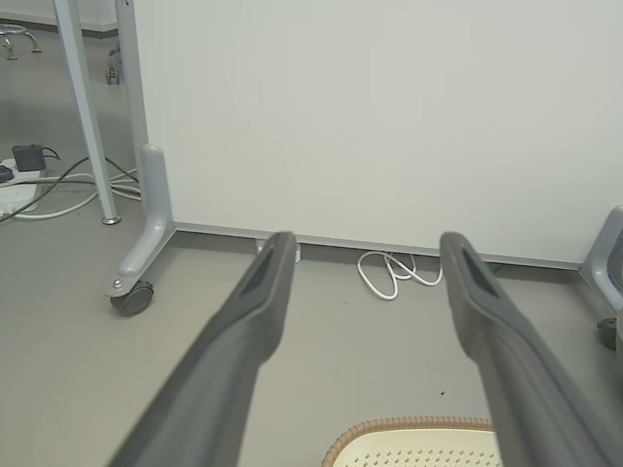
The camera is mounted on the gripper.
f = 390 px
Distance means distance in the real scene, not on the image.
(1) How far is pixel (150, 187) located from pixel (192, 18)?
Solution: Approximately 0.316 metres.
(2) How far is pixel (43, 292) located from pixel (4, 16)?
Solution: Approximately 2.935 metres.
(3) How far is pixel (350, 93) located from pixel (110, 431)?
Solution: Approximately 0.608 metres.
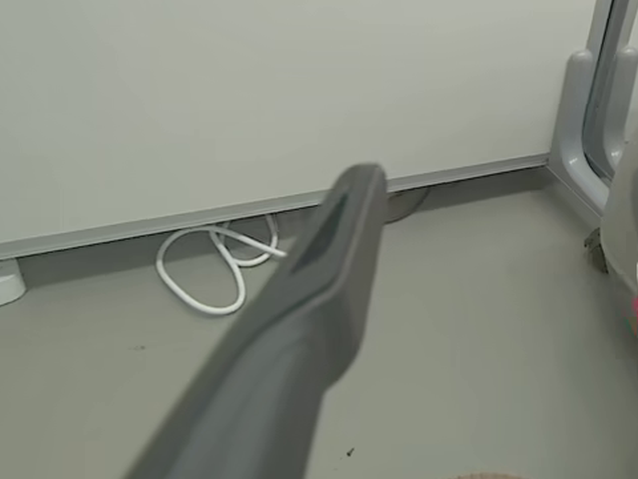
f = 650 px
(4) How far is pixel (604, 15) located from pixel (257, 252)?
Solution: Approximately 0.528 metres.
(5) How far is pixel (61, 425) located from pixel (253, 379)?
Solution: Approximately 0.674 metres.
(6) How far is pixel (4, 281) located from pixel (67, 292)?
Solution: Approximately 0.058 metres.
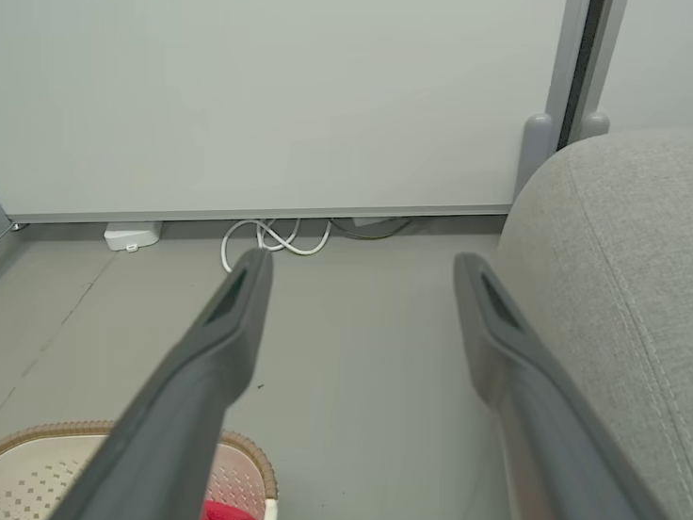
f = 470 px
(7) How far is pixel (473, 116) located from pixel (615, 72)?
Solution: Approximately 0.197 metres.
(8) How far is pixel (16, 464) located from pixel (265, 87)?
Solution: Approximately 0.522 metres.
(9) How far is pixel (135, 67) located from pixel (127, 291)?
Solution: Approximately 0.361 metres.
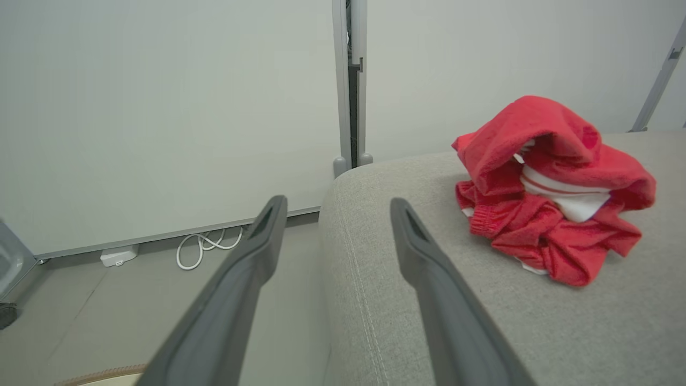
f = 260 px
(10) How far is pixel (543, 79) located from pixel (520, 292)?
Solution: Approximately 0.794 metres.
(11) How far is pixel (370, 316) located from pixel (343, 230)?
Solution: Approximately 0.136 metres.
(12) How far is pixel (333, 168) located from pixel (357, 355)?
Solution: Approximately 0.580 metres.
